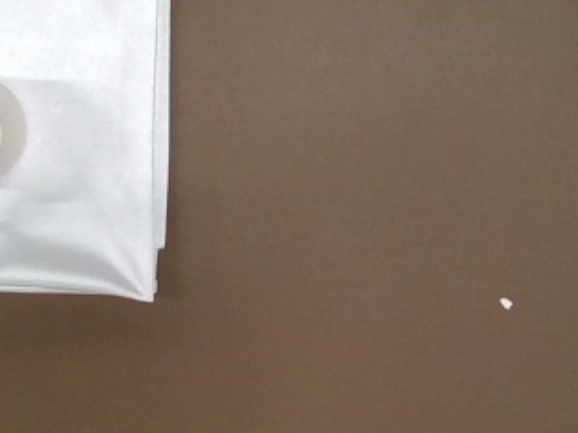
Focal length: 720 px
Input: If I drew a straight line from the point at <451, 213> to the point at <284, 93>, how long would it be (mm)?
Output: 164 millimeters
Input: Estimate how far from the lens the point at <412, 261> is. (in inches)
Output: 23.5 inches
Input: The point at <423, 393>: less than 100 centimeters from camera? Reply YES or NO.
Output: YES
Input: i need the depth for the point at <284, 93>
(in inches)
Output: 22.3 inches
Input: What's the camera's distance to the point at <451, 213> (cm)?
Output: 59.3 centimeters
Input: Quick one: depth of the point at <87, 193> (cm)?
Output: 55.5 centimeters
